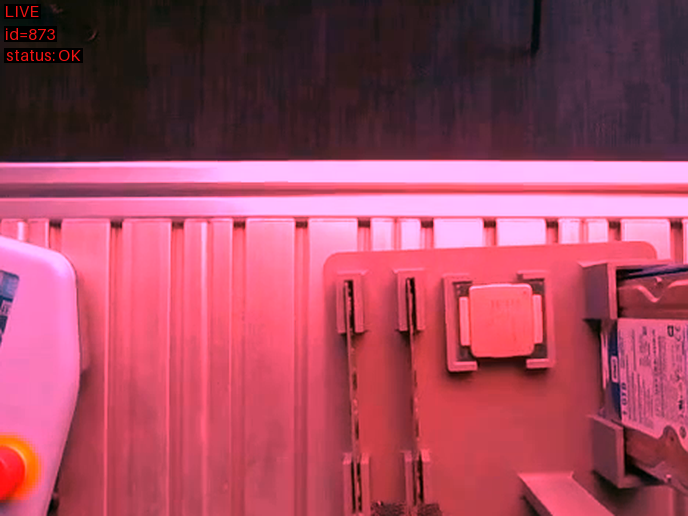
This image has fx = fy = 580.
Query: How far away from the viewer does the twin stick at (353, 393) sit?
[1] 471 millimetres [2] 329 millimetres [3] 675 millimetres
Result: [2] 329 millimetres
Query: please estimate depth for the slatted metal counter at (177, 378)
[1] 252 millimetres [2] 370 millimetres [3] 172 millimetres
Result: [2] 370 millimetres
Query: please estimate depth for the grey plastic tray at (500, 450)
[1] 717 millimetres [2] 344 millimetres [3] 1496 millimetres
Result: [2] 344 millimetres
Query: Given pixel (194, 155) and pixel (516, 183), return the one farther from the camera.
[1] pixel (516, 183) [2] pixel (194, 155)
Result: [2] pixel (194, 155)
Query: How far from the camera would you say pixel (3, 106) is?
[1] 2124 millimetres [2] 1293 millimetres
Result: [2] 1293 millimetres
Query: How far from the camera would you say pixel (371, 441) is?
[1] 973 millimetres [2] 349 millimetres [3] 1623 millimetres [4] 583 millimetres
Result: [2] 349 millimetres
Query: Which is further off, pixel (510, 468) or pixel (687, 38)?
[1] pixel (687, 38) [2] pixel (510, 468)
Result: [1] pixel (687, 38)
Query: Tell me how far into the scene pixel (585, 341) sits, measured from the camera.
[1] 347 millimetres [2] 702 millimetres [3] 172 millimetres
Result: [1] 347 millimetres
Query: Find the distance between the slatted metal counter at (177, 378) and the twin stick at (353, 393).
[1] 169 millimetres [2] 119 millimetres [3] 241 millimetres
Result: [2] 119 millimetres
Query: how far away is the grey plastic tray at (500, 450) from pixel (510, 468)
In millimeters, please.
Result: 13 millimetres
